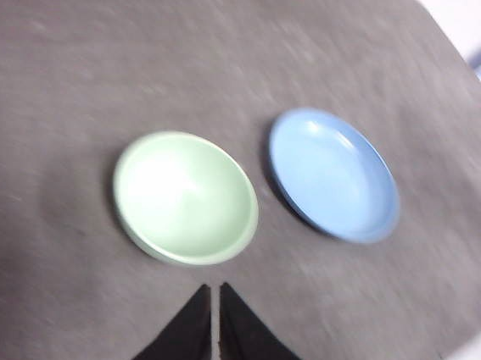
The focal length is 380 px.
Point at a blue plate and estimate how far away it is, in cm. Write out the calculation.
Position in the image: (334, 174)
Edge pixels: (272, 125), (392, 229)
Size in the image = √((392 - 272)² + (229 - 125)²) = 159 px
Real size ≈ 20.4 cm
Depth = focal length × real size / size in the image = 380 × 20.4 / 159 = 48.8 cm
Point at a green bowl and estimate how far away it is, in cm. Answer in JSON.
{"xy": [185, 196], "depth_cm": 40.0}
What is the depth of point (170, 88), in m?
0.483
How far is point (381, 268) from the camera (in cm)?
49.1
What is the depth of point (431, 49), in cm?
90.7
